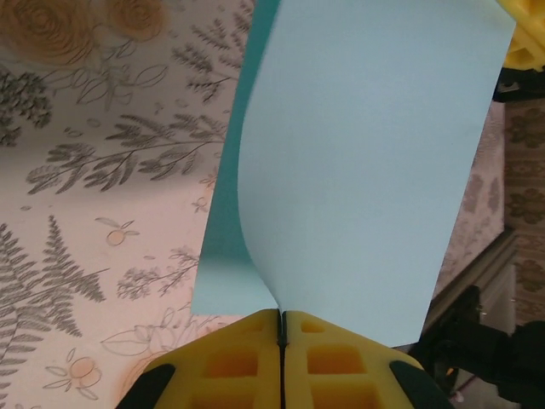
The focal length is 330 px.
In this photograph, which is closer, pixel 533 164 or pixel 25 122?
pixel 25 122

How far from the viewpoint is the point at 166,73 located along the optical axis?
0.593 feet

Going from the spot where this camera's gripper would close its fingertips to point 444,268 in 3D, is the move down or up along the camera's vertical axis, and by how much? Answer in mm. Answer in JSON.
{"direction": "down", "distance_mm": 50}

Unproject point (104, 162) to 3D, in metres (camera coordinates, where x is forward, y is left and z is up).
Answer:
(0.165, 0.086, 0.021)

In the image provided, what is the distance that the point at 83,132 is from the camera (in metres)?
0.158

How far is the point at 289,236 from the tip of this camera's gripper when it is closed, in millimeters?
28

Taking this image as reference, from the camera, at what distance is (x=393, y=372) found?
0.060m

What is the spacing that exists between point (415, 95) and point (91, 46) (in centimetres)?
14.8

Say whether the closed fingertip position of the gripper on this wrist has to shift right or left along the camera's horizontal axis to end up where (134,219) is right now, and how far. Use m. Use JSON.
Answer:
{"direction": "left", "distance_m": 0.077}

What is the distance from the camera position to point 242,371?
0.072 m

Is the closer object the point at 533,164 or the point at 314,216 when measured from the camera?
the point at 314,216

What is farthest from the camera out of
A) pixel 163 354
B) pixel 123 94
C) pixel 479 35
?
pixel 163 354

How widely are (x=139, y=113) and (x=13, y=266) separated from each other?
0.301 feet

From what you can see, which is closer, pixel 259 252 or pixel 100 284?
pixel 259 252

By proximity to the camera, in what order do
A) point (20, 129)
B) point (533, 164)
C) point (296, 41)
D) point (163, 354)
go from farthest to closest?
point (533, 164) > point (163, 354) > point (20, 129) > point (296, 41)

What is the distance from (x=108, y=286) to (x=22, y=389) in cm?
5.5

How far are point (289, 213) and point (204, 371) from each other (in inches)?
2.11

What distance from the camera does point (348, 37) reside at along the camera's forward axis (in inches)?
4.08

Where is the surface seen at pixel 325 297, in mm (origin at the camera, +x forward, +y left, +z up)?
(120, -18, -34)

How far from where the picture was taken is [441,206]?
0.452 ft

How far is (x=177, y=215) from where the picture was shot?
192 mm

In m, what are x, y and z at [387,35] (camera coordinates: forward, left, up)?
(0.110, -0.038, 0.057)

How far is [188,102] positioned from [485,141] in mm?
474

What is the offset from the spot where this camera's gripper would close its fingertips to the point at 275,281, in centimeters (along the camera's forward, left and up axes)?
(1.3, 0.2, 1.0)

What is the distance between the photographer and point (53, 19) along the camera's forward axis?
0.146 m

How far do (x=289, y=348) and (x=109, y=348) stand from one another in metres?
0.146

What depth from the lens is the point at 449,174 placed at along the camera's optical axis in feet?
0.441
